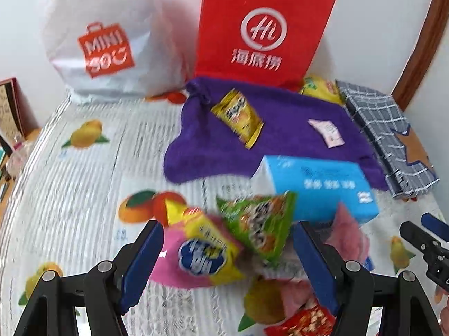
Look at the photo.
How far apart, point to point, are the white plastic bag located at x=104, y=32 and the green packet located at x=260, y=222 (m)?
Around 0.339m.
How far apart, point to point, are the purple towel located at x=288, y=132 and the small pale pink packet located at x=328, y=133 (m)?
Around 0.084m.
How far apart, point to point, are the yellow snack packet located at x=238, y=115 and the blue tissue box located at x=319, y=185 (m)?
Around 0.159m.
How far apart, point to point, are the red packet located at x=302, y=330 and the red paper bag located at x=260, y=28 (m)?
Around 0.432m.
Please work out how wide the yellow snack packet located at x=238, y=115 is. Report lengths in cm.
4.7cm, roughly.
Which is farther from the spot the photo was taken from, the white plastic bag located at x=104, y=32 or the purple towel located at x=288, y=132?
The purple towel, I'd say.
